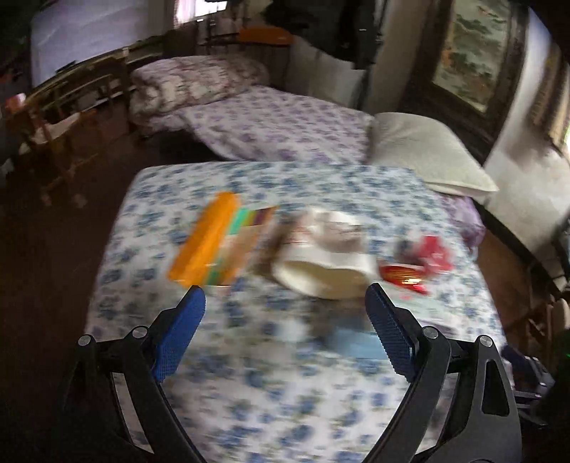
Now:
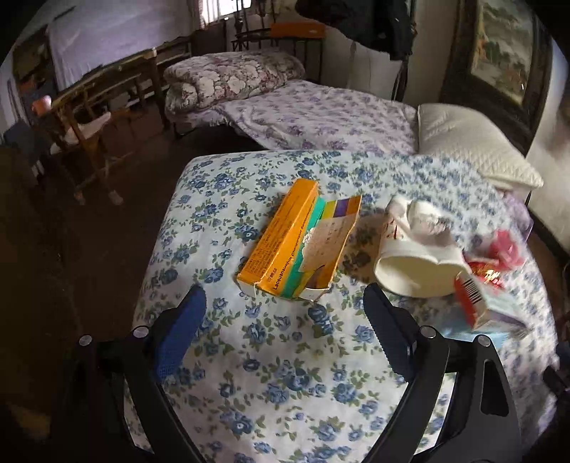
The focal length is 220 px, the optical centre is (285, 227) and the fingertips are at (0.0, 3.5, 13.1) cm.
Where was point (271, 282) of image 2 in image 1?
[191, 280]
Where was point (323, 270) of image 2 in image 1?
[232, 271]
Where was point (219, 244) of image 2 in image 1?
[157, 248]
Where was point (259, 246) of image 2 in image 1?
[184, 250]
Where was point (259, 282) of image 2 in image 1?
[181, 280]
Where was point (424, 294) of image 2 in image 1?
[334, 295]
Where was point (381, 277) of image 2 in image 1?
[287, 279]
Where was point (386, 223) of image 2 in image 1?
[290, 231]
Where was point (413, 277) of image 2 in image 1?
[324, 280]
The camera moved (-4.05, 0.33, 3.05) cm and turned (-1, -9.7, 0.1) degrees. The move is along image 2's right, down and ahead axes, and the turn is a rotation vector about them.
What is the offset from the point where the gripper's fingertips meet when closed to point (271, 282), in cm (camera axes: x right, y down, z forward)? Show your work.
Match in image 1: (191, 280)
Lens distortion: too large to triangulate
Depth ≈ 15.6 cm
Right of the camera = (x − centre x) × depth / focal length = (271 − 285) × 15.6 / 220 = -1.0 cm
Down from the camera = (y − centre y) × depth / focal length = (282 − 227) × 15.6 / 220 = 3.9 cm
Offset = (right, down, depth) − fingertips = (-1.0, 3.9, 15.6) − (0.0, 3.5, 13.1) = (-1.0, 0.4, 2.5) cm
Between the fingers? no
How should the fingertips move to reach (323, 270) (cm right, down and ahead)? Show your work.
Match in image 1: (232, 271)
Lens distortion: small
Without the rotation = (232, 271) rotated by (1, 9.7, -0.1) degrees = (270, 266)
Parallax in x = 270 − 323 = -53 px
Pixels from centre = 270 − 285 = -15 px
Depth = (focal length × move right − pixels from centre × move ahead) / parallax = (220 × (-4.05) − (-15) × 3.05) / (-53) = (-891 − (-45.75)) / (-53) = -845.25 / (-53) = 15.9 cm
Right of the camera = (x − centre x) × depth / focal length = (323 − 285) × 15.9 / 220 = 2.7 cm
Down from the camera = (y − centre y) × depth / focal length = (270 − 227) × 15.9 / 220 = 3.1 cm
Offset = (right, down, depth) − fingertips = (2.7, 3.1, 15.9) − (0.0, 3.5, 13.1) = (2.7, -0.4, 2.8) cm
Between the fingers? no
